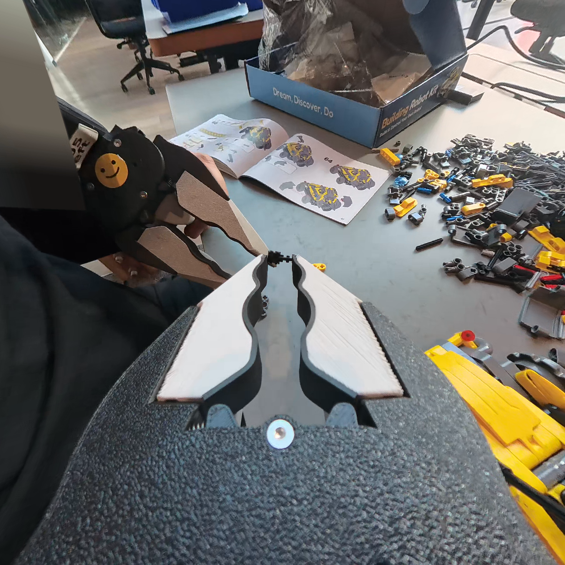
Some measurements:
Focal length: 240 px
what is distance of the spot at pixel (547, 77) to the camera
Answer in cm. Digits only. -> 45.0
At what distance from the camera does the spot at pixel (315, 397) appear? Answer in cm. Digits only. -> 7.4
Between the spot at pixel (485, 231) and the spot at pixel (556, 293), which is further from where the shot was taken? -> spot at pixel (485, 231)
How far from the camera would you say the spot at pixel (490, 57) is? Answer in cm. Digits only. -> 52.3
